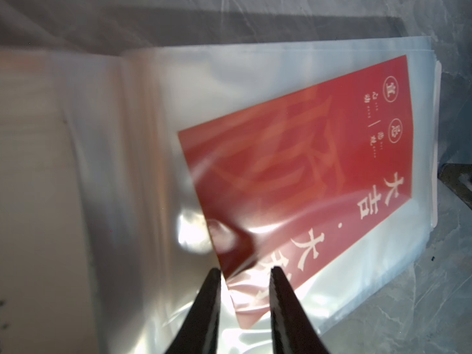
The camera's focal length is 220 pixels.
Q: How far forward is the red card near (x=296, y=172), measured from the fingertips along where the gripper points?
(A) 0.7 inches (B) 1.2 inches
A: B
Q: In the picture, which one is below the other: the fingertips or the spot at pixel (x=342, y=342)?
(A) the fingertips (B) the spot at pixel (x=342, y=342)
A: B
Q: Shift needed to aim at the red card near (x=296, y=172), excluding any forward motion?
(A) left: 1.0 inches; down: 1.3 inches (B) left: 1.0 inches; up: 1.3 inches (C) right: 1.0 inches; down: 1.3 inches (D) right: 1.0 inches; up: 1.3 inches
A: D
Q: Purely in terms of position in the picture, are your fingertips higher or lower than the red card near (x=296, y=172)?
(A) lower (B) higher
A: A
